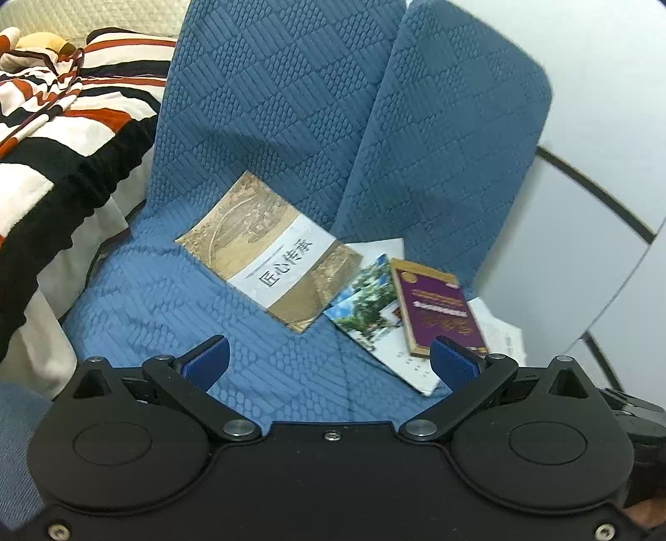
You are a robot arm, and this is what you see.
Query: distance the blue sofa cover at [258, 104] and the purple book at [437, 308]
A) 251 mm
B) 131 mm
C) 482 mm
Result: C)
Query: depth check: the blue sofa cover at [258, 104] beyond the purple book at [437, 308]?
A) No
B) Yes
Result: A)
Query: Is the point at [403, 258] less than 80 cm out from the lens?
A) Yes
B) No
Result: A)
